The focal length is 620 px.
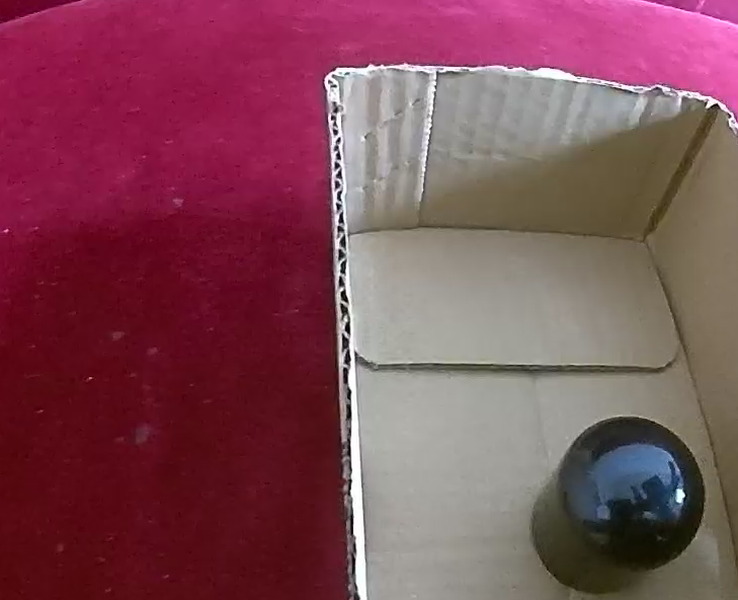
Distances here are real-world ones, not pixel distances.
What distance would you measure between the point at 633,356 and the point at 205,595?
0.482 feet

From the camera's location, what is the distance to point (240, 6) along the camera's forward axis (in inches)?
13.20

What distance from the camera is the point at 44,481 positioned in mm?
162

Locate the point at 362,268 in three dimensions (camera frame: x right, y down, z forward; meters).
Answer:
(-0.002, -0.010, 0.204)

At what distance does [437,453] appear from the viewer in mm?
169

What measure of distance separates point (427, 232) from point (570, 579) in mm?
121

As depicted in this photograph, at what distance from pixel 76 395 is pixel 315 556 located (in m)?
0.09

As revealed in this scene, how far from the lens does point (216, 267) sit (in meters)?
0.21

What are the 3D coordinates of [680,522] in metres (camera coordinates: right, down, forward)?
(0.071, 0.046, 0.121)

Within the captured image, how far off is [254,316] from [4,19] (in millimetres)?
377

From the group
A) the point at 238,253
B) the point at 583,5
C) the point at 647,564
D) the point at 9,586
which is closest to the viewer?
the point at 647,564

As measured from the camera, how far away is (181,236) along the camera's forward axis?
0.22m

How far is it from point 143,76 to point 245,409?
201mm

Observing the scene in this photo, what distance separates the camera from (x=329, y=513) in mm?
160

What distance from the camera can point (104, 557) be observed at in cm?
15.0

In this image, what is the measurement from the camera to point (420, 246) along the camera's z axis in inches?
8.27

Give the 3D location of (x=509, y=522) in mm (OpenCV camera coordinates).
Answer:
(38, 58, 157)

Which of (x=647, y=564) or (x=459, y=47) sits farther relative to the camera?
(x=459, y=47)

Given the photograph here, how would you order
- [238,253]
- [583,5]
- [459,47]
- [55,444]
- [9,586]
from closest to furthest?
[9,586] → [55,444] → [238,253] → [459,47] → [583,5]

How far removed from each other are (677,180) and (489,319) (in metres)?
0.08

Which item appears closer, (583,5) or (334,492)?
(334,492)

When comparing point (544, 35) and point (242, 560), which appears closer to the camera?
point (242, 560)

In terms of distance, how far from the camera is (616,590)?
143 mm
